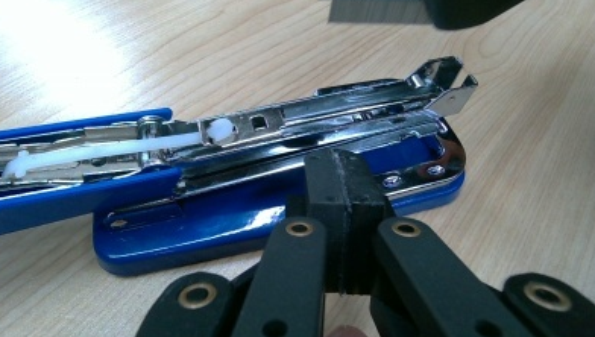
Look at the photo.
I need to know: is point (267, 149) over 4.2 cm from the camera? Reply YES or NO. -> YES
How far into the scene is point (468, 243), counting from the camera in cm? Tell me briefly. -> I'd say 12.0 cm.
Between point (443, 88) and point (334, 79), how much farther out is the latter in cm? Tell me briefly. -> 5.2 cm, approximately.
